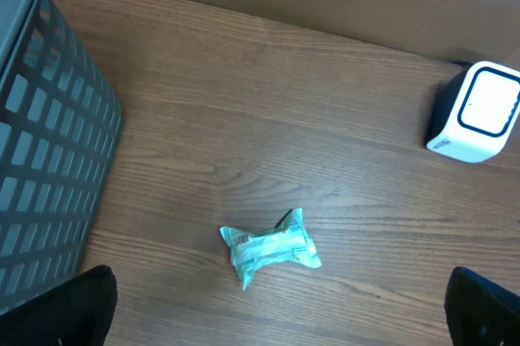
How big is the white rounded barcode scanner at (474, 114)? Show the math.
True span ≈ 13.8 cm
Edges: (455, 159), (496, 64)
Span in the image = sqrt((496 - 455)^2 + (159 - 64)^2) = 103 px
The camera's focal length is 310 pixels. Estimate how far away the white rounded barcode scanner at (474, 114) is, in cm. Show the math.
Depth = focal length * true span / span in the image = 310 * 13.8 / 103 = 41.5 cm
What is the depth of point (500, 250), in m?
0.473
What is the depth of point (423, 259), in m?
0.462
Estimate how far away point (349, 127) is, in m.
0.485
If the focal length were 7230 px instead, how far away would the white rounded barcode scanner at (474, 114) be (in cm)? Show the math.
Depth = focal length * true span / span in the image = 7230 * 13.8 / 103 = 968.7 cm
